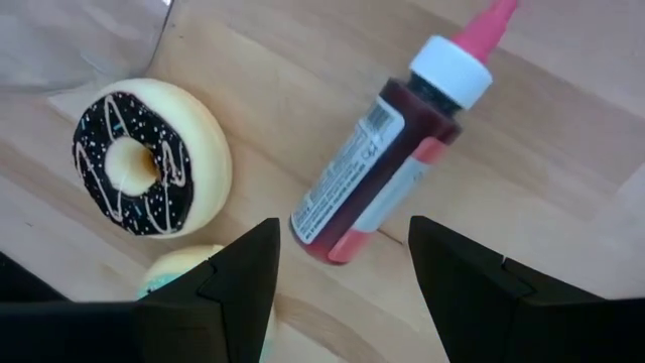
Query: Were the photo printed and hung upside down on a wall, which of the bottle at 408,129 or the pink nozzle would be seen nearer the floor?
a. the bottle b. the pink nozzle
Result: b. the pink nozzle
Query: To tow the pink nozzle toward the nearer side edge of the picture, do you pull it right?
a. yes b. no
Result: a. yes
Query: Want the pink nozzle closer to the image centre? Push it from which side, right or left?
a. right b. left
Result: a. right
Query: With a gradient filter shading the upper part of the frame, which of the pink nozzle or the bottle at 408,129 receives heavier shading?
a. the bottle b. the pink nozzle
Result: b. the pink nozzle
